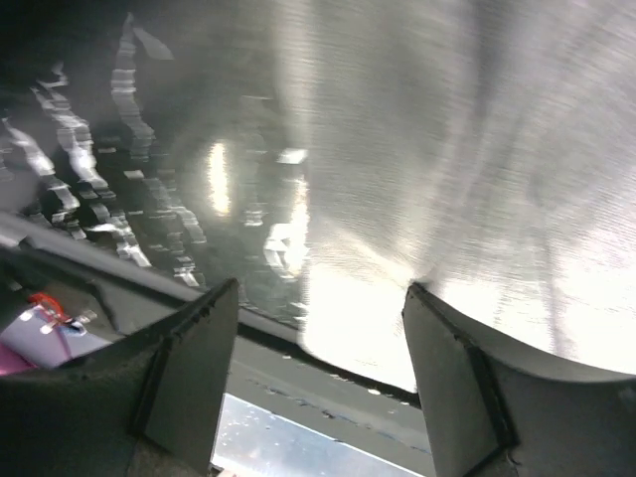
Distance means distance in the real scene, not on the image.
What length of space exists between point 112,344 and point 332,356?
0.167 metres

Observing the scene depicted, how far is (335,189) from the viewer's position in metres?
0.148

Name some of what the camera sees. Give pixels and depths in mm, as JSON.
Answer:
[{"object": "napkin", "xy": [447, 149], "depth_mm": 120}]

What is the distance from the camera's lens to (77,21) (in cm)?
13.6

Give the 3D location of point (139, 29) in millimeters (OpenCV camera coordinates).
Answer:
(-62, -72, 130)

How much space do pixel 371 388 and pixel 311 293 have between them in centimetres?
9.9

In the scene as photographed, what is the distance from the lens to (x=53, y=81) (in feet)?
0.529

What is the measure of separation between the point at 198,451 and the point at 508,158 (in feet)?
0.398

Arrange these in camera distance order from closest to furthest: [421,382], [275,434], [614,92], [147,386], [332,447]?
[147,386] → [614,92] → [421,382] → [332,447] → [275,434]

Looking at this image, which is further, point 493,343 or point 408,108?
point 408,108

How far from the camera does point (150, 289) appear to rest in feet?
0.923

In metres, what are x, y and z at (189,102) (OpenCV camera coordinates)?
(-0.049, -0.052, 0.144)

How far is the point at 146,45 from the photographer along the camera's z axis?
13.3 cm

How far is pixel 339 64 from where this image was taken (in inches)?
4.51

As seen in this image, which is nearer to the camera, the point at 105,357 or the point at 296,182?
the point at 105,357

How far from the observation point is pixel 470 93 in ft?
0.351

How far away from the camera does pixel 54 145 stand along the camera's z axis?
19.2 cm

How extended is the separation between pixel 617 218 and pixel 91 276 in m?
0.314
